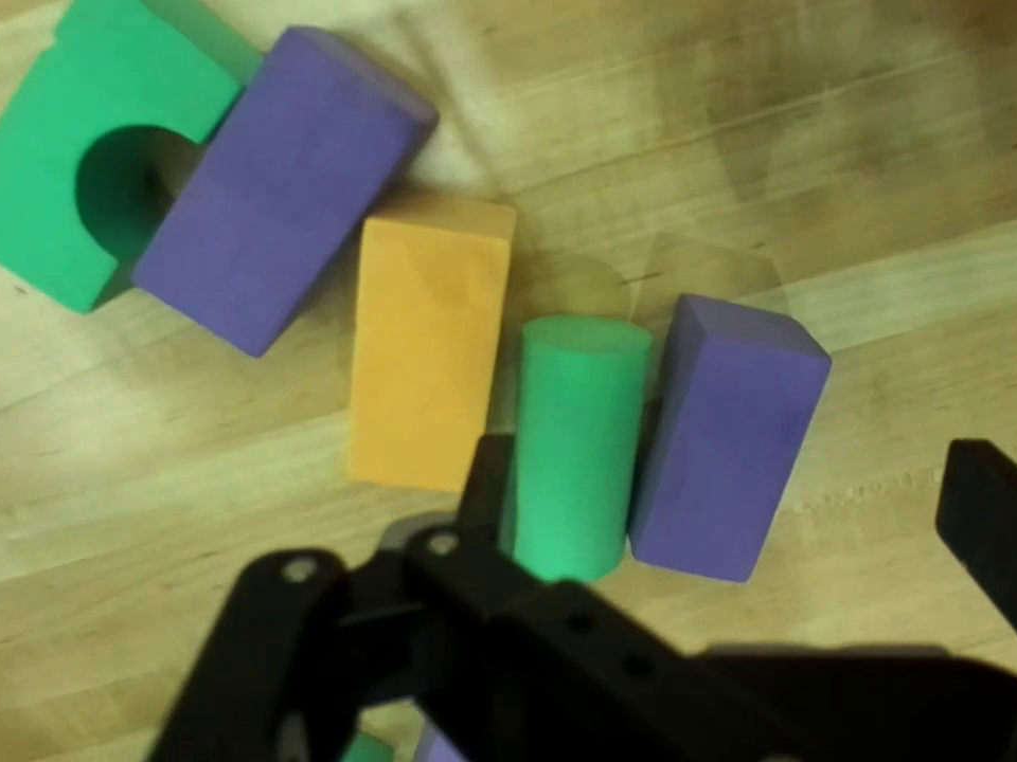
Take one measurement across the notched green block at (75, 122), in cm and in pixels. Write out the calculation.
Actual size ~ 3.9 cm
Edges: (18, 88), (154, 168)
Size in the image = sqrt((154 - 18)**2 + (168 - 88)**2) = 158 px
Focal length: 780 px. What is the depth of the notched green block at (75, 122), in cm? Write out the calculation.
Distance from the camera = focal length * actual size / size in the image = 780 * 3.9 / 158 = 19.3 cm
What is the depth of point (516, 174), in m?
0.226
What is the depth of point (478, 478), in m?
0.134
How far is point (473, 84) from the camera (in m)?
0.217
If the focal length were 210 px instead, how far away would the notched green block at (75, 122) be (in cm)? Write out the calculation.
Distance from the camera = focal length * actual size / size in the image = 210 * 3.9 / 158 = 5.2 cm
